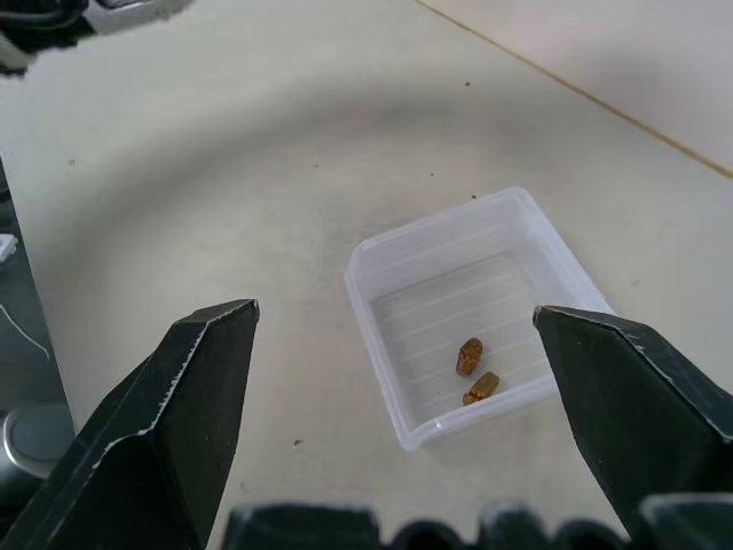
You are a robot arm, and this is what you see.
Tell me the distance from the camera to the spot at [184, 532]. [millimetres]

about 67 mm

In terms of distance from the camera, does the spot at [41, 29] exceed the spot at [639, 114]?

no

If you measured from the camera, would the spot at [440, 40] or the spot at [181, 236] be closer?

the spot at [181, 236]

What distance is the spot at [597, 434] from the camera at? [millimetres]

about 81 mm

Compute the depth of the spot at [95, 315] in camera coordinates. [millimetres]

about 285 mm

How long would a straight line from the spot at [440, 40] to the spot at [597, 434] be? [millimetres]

about 379 mm

